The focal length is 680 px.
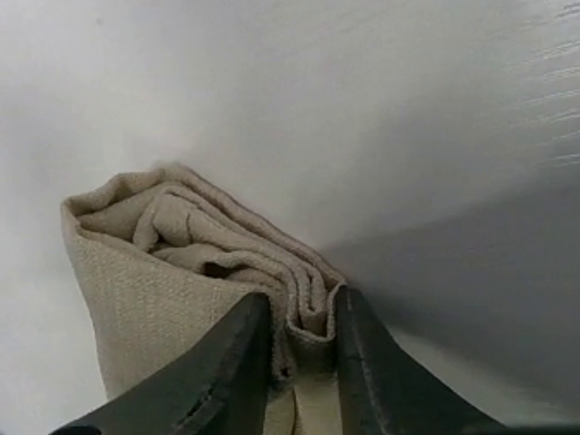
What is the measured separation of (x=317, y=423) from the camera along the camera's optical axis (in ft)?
0.503

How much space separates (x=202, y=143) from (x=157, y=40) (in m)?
0.026

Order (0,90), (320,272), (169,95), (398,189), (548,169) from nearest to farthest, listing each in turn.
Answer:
(548,169), (398,189), (320,272), (169,95), (0,90)

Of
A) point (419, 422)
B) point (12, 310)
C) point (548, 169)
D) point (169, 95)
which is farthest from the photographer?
point (12, 310)

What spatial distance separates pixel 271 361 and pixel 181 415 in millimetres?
63

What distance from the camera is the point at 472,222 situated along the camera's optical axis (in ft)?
0.378

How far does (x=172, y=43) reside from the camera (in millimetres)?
156

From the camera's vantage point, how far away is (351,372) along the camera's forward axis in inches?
4.10

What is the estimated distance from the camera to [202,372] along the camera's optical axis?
9.8 cm

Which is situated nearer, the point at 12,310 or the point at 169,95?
the point at 169,95

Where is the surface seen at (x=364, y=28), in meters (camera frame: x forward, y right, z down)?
(0.114, 0.012, -0.032)

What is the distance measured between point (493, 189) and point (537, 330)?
27 mm

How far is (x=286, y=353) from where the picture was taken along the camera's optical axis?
146 millimetres

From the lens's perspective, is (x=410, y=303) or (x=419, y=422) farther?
(x=410, y=303)

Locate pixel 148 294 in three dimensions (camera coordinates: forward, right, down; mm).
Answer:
(160, -33, 18)

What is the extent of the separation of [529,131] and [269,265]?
0.217 ft

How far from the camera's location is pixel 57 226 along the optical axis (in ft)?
0.853

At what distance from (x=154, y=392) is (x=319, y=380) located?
6.2cm

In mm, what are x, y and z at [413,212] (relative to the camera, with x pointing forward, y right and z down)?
(124, 23, -1)

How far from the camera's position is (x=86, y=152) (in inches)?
8.41

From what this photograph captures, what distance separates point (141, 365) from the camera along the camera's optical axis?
0.176 meters

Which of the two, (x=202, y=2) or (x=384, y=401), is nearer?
(x=384, y=401)

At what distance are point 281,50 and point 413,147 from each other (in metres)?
0.033
